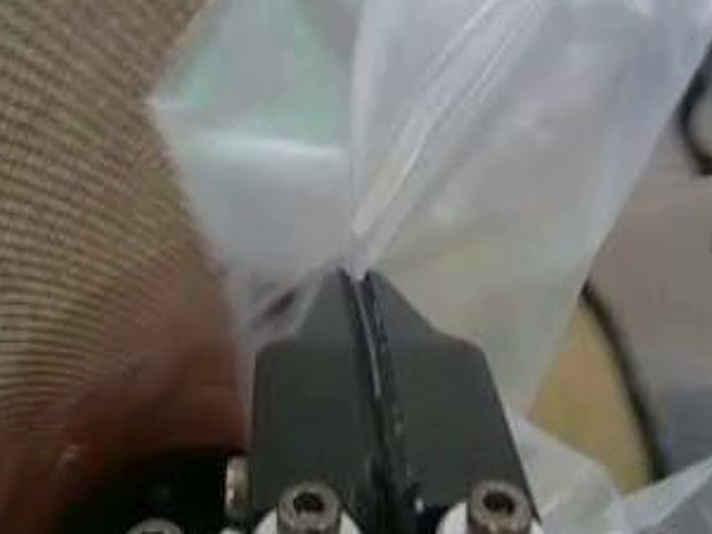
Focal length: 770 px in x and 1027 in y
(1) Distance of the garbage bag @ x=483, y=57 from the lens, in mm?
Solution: 142 millimeters
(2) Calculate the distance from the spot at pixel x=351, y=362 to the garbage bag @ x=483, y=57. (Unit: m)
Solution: 0.05 meters
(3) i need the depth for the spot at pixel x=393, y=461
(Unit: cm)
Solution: 10 centimeters
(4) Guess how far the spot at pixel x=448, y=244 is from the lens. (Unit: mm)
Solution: 149 millimeters
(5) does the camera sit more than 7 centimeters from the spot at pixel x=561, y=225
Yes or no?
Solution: yes
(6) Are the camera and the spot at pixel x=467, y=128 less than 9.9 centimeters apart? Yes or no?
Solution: no
